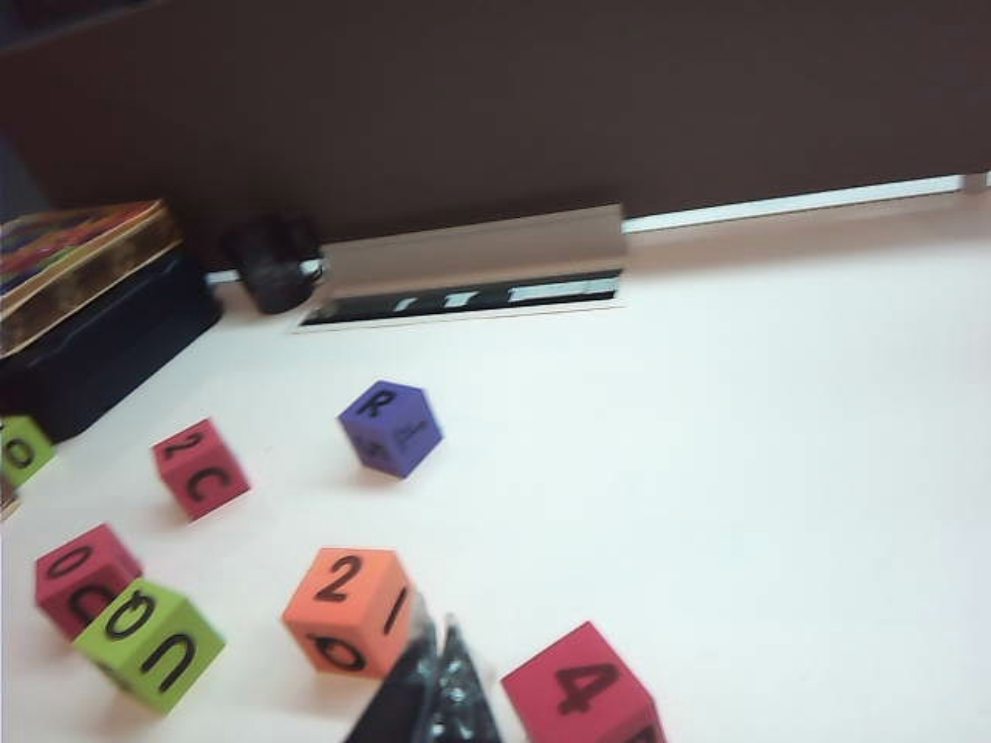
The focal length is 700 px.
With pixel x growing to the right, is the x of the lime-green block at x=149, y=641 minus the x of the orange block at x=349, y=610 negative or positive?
Negative.
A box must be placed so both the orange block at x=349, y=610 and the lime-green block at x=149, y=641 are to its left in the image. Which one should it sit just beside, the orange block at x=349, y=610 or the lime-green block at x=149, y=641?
The orange block.
